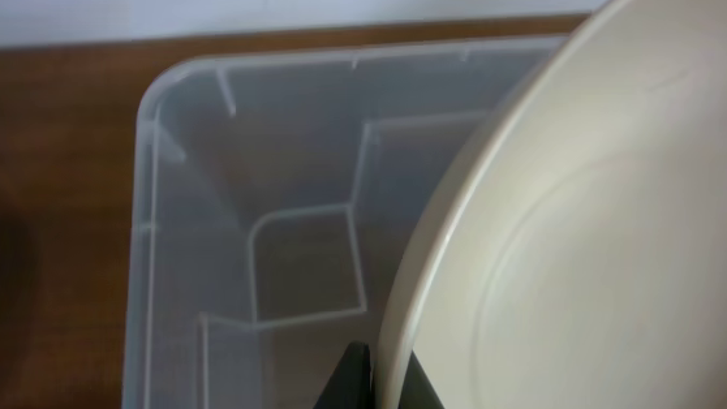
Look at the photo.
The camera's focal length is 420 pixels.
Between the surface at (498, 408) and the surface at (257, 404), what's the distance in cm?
17.8 cm
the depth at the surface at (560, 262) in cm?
11.5 cm
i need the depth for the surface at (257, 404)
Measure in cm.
25.0 cm
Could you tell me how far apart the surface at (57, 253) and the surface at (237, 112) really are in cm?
18.3 cm
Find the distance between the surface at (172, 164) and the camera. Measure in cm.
18.1 cm
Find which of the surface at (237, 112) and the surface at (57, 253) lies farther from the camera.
the surface at (57, 253)
